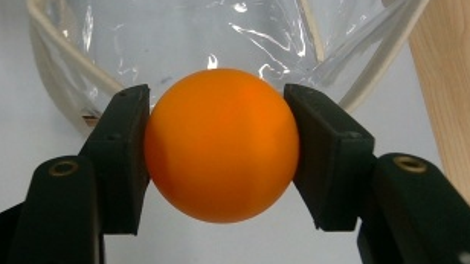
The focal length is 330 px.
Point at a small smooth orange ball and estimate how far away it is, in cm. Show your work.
Position in the image: (222, 138)
Opposite edges: (168, 91), (276, 199)
Size in pixels = sqrt((276 - 168)^2 + (199 - 91)^2) = 153 px
True size: about 4.2 cm
Depth = focal length * true size / size in pixels = 330 * 4.2 / 153 = 9.1 cm
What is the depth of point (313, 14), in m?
0.337
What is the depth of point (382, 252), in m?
0.070
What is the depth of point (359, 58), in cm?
33.0
